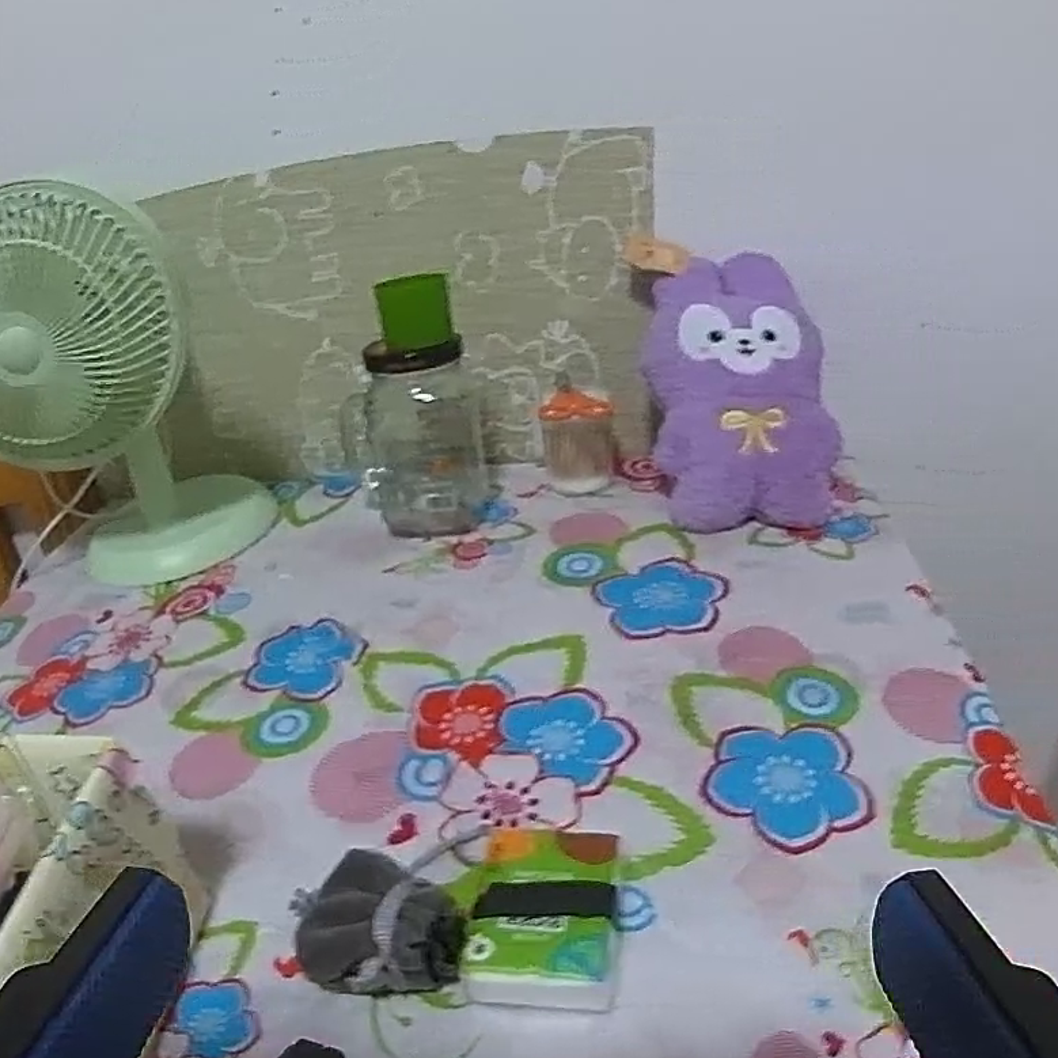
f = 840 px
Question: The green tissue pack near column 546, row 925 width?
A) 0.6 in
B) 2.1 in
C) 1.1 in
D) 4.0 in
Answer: B

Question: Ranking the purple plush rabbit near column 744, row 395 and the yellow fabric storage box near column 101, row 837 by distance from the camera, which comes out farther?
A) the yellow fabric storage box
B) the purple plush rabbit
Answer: B

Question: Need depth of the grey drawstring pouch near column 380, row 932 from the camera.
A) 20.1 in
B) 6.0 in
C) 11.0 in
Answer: C

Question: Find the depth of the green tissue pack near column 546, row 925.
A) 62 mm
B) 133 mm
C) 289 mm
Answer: C

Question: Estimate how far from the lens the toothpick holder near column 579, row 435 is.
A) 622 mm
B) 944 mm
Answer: A

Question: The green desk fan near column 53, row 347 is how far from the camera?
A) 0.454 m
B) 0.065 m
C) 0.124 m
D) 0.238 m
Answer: A

